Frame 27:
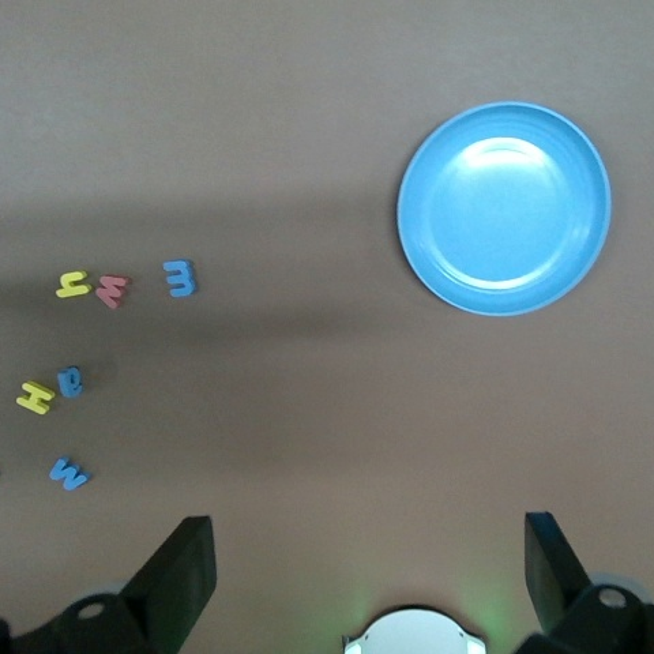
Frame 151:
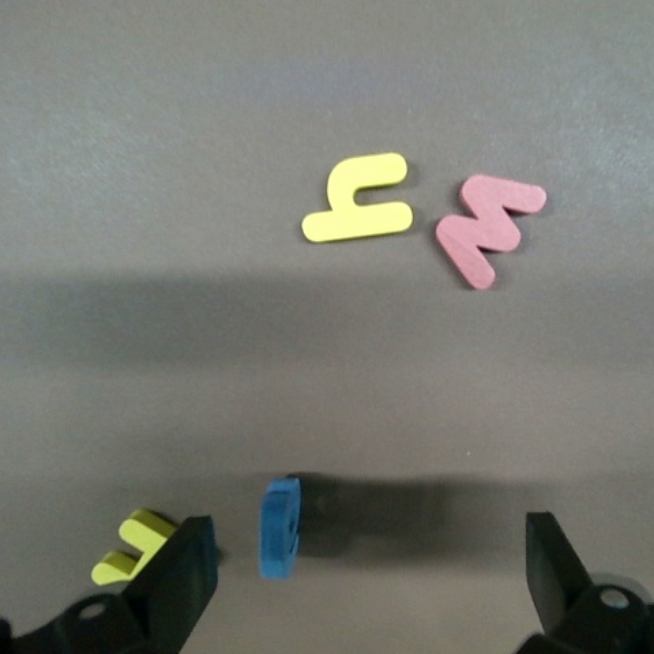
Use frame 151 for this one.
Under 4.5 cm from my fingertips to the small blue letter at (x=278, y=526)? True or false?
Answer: True
